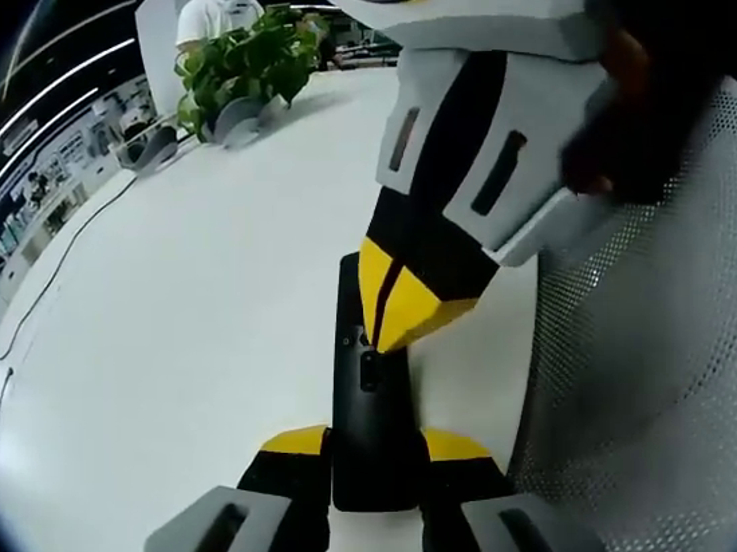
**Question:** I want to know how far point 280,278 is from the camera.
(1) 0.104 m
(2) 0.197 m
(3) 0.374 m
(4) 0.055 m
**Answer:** 2

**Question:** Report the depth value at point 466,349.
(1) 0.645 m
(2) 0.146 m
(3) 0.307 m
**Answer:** 2

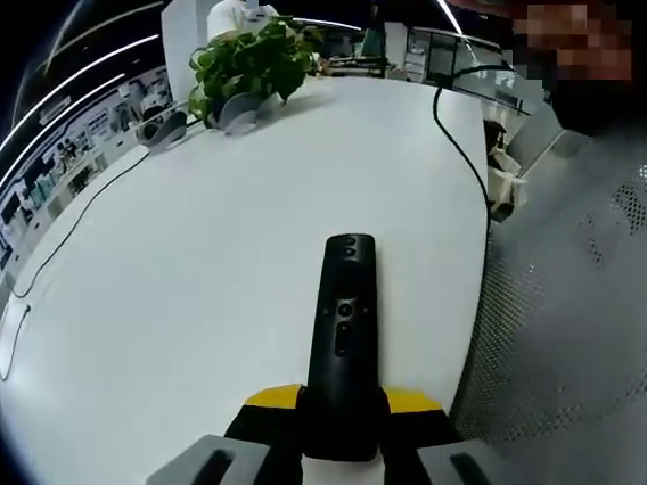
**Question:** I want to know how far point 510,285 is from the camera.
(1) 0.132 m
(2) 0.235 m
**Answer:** 1

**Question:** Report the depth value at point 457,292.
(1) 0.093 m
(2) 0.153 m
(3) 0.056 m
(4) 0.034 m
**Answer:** 2

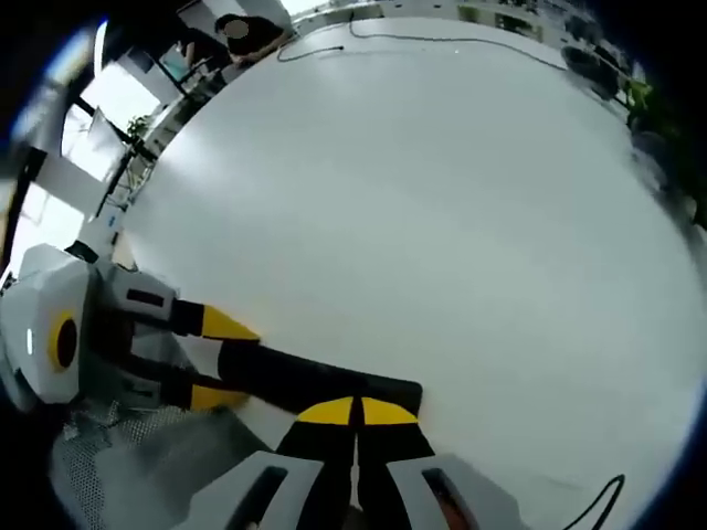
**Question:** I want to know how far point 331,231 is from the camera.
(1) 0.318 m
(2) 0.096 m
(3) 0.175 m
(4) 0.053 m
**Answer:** 3

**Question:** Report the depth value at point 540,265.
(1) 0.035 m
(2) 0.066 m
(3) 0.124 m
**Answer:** 3

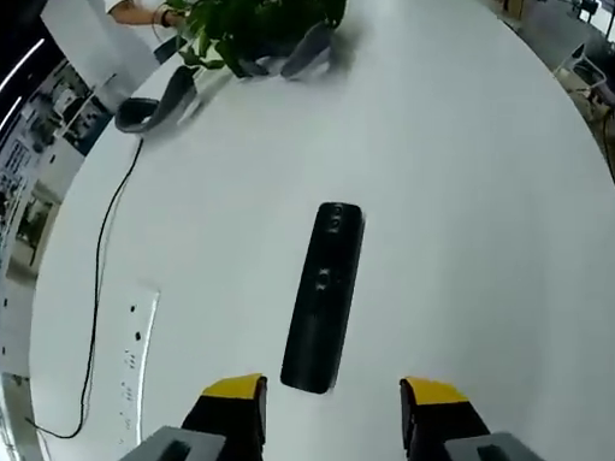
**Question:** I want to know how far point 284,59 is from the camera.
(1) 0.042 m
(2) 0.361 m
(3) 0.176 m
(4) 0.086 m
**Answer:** 2

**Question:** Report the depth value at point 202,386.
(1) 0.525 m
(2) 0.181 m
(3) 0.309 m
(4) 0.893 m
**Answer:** 2

